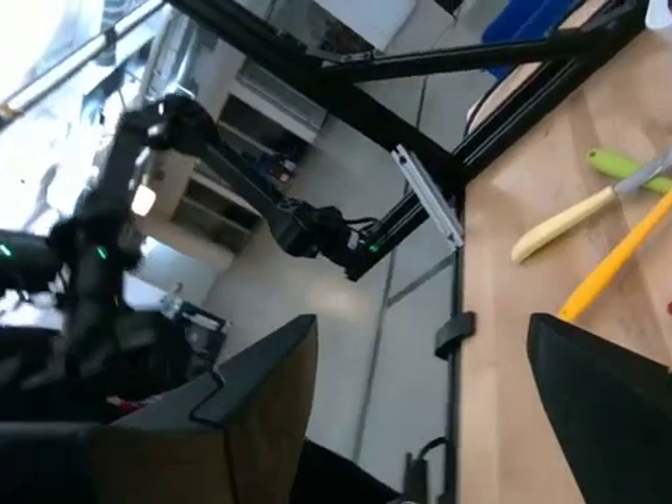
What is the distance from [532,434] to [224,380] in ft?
1.007

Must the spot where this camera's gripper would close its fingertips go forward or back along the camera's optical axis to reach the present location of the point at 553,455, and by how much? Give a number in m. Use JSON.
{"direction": "forward", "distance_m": 0.180}

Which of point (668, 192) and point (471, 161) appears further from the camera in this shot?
point (471, 161)

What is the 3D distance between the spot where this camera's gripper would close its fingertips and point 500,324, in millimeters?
325

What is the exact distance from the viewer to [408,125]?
0.572 meters

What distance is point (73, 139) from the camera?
14.145 ft

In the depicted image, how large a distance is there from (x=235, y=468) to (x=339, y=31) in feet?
18.450

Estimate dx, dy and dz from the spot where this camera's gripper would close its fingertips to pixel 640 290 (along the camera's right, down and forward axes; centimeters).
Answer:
(18.6, 0.7, 18.1)

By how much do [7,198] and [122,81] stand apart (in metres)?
1.469

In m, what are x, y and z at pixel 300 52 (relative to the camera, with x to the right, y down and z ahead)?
(-0.040, -0.229, 0.526)

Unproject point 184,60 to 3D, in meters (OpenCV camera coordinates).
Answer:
(-1.506, -1.914, 4.691)

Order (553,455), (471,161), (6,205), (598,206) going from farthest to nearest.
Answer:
(6,205) > (471,161) > (598,206) > (553,455)

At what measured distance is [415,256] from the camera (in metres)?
2.722

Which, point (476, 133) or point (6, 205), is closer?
point (476, 133)

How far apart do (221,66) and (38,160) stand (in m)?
1.914

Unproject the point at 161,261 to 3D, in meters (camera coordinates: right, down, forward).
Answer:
(-1.951, 0.104, 5.315)

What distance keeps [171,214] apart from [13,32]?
2.256m

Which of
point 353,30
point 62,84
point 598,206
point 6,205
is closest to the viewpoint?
point 598,206

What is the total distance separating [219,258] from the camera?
5.458 meters

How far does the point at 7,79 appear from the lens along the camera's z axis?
3476 mm

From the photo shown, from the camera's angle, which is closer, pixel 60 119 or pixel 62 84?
pixel 62 84

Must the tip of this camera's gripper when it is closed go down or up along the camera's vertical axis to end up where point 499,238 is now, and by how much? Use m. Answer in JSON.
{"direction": "up", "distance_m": 0.034}

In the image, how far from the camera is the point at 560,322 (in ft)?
0.306

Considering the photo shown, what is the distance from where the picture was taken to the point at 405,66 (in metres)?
0.506

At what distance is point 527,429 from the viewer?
31.8 cm

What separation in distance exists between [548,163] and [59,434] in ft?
1.637

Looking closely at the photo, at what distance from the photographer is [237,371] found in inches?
2.97
